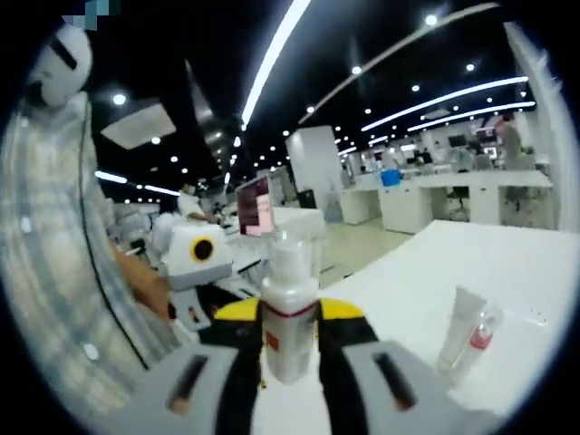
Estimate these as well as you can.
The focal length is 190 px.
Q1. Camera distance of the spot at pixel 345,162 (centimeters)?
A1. Its depth is about 539.6 cm.

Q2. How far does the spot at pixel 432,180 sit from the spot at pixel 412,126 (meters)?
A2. ~4.056 m

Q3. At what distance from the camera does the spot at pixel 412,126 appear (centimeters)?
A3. Roughly 476.6 cm.

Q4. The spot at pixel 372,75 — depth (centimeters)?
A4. Approximately 254.0 cm.

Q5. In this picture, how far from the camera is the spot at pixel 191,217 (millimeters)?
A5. That's 2141 mm.

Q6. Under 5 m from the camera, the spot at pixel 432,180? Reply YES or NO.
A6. YES

